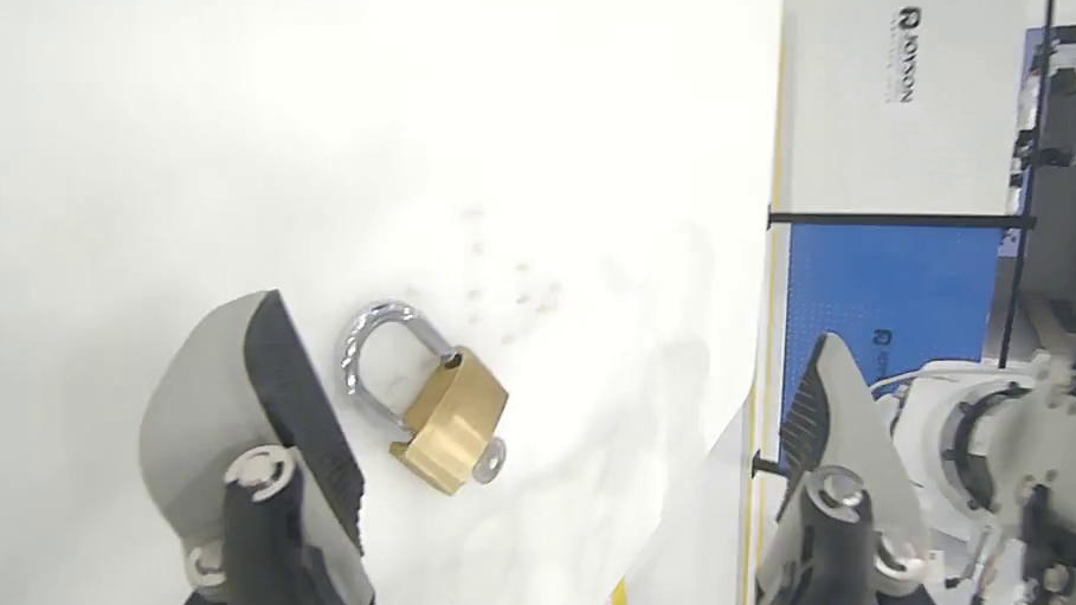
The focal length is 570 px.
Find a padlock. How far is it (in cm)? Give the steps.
Position in the image: (455, 418)
Endpoints: (393, 429), (471, 351)
Size in pixels = sqrt((471 - 393)^2 + (429 - 351)^2) = 110 px
Actual size: about 3.8 cm
Distance from the camera = focal length * actual size / size in pixels = 570 * 3.8 / 110 = 19.7 cm
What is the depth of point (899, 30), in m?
2.364
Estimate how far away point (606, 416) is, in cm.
33.5
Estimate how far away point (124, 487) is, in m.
0.126
